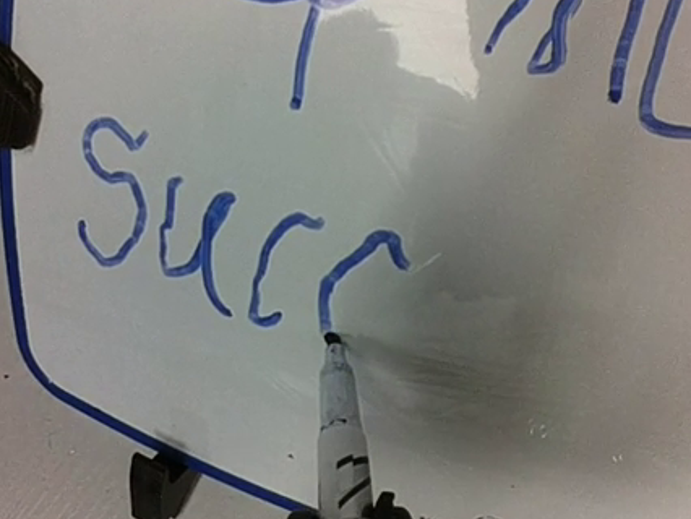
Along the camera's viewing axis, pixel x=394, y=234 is 12.2 cm out.
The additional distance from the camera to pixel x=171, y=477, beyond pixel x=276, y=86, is 6.0 cm.
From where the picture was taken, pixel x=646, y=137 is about 9.7 cm away.
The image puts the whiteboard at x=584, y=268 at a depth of 11.3 cm.
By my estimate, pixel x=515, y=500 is 14.7 cm from the camera.
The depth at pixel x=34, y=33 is 12.6 cm.
